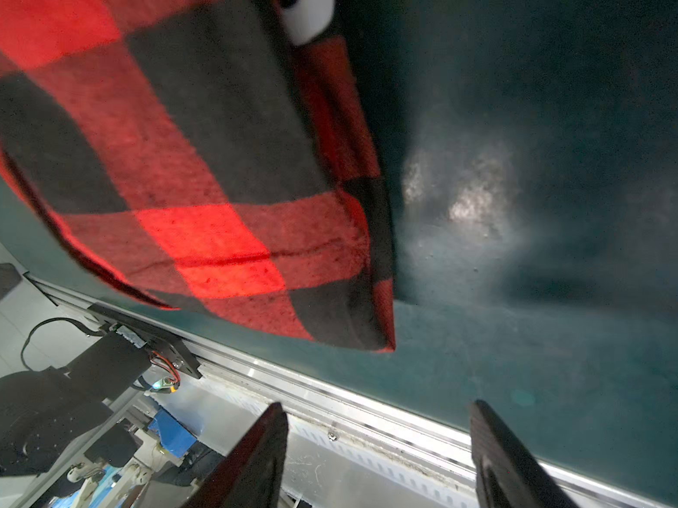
* **fingertip-to-cloth at column 148, row 116 lateral offset:** Left: 5.7cm
* **gripper-frame up/down to the cloth at column 148, row 116:** Up: 8.3cm
* **fingertips to the cloth at column 148, row 116 along approach axis:** 2.3cm
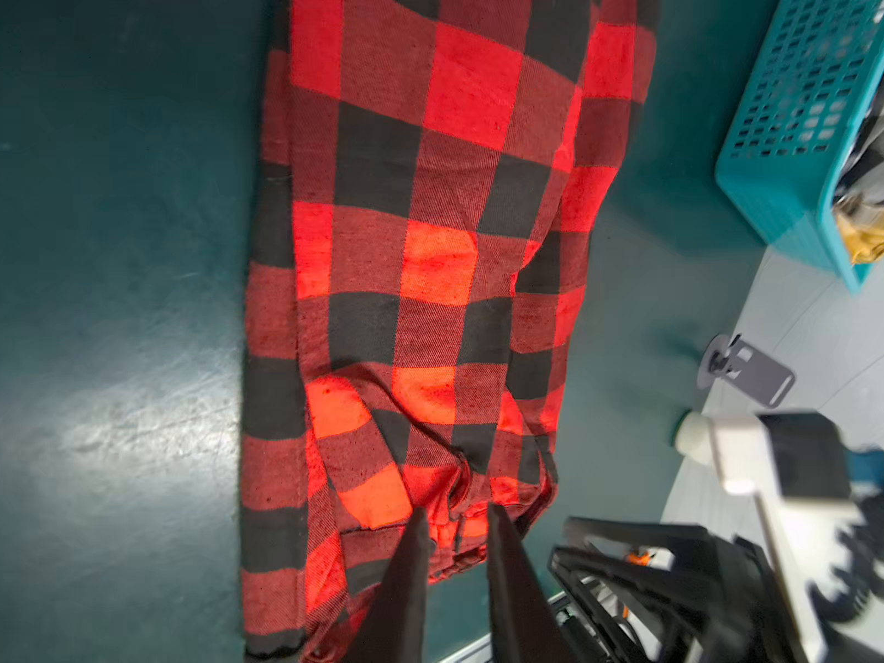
* **gripper-frame up/down to the cloth at column 450, row 116:** Up: 9.0cm
* **fingertips to the cloth at column 450, row 116 along approach axis:** 12.4cm
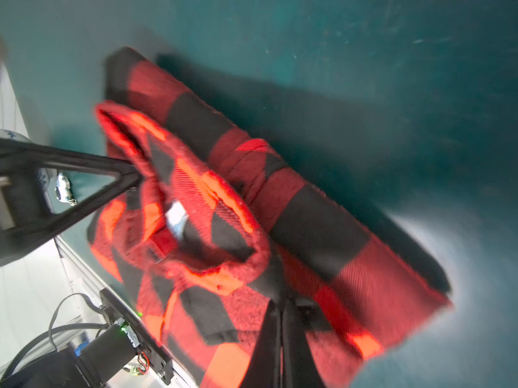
* **gripper-frame up/down to the cloth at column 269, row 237:** Up: 2.1cm
* **fingertips to the cloth along approach axis:** 2.1cm
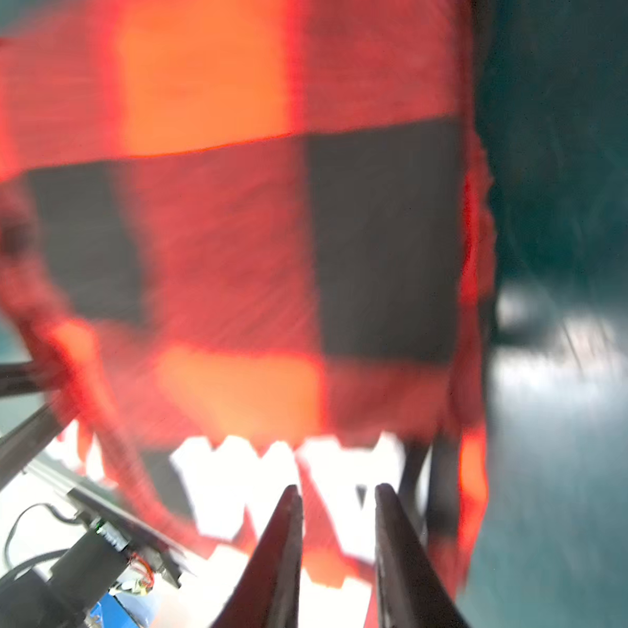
* **gripper-frame up/down to the cloth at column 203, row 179:** Up: 7.6cm
* **fingertips to the cloth along approach axis:** 1.8cm
